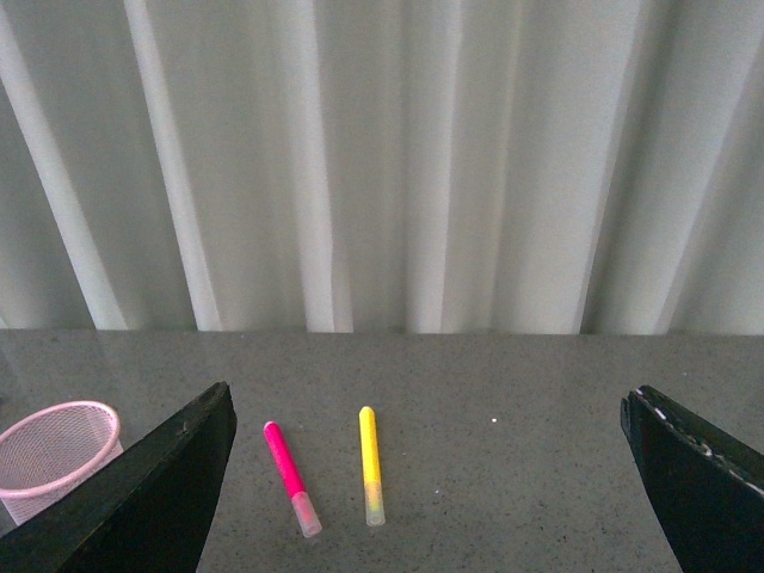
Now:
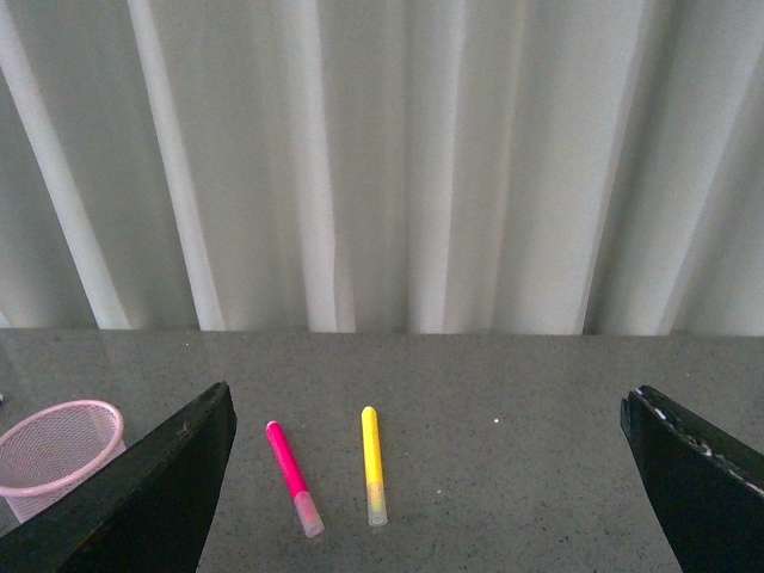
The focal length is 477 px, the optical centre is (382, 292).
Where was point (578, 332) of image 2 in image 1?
[576, 331]
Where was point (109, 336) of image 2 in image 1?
[106, 336]
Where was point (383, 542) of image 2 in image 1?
[381, 542]
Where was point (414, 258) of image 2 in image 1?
[412, 258]
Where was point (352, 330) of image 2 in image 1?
[350, 329]
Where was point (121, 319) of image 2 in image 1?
[118, 319]
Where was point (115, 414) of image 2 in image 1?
[112, 415]
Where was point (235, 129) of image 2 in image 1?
[232, 129]
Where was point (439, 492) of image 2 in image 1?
[437, 492]
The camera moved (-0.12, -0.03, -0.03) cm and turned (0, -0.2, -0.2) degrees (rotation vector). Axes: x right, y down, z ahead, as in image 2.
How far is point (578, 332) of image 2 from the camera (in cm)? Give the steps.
Match in image 1: (576, 331)
Lens distortion: small
With the camera's turn undone = (576, 331) rotated by (0, 0.2, 0.2) degrees = (578, 332)
Parallax in x = 578 - 578 = 0 px, too small to triangulate
Estimated depth: about 65.6 cm
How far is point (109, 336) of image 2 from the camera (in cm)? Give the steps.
Match in image 1: (106, 336)
Lens distortion: small
With the camera's turn undone = (106, 336) rotated by (0, 0.2, 0.2) degrees = (108, 335)
Parallax in x = 108 - 109 = -1 px, too small to triangulate
Estimated depth: about 64.4 cm
